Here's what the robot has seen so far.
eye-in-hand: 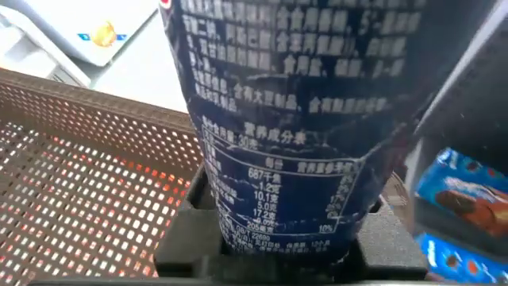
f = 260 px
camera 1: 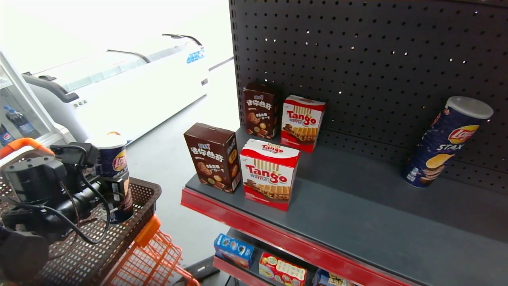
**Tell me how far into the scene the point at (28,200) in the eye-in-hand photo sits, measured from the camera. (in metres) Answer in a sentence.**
Relative to the camera, the point at (28,200) in the eye-in-hand photo sits at a depth of 0.297 m.

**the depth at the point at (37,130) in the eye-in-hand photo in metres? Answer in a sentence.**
As far as I can tell, the point at (37,130) in the eye-in-hand photo is 0.341 m from the camera.

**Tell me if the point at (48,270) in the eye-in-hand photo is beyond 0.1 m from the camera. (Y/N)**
Y

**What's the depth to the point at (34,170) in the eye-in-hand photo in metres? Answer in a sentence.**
Relative to the camera, the point at (34,170) in the eye-in-hand photo sits at a depth of 0.313 m.

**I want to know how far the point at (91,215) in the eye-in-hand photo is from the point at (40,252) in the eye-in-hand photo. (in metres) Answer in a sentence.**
A straight line from the point at (91,215) in the eye-in-hand photo to the point at (40,252) in the eye-in-hand photo would be 0.059 m long.

